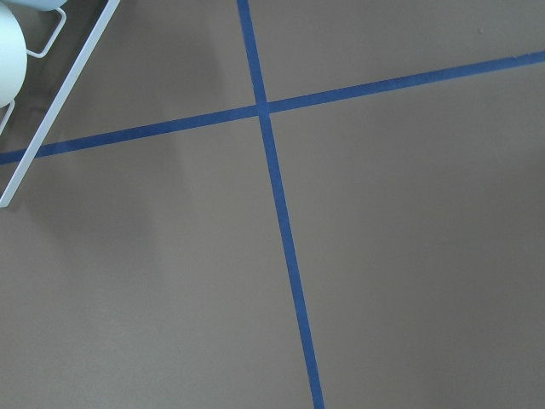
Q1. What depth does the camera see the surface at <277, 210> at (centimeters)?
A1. Approx. 36.7cm.

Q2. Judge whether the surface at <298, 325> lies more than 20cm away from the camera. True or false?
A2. True.

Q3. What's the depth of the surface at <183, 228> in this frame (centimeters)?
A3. Approx. 36.7cm.

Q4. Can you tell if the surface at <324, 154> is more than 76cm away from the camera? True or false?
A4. False.

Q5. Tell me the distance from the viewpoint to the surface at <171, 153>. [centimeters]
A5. Approx. 36.1cm.

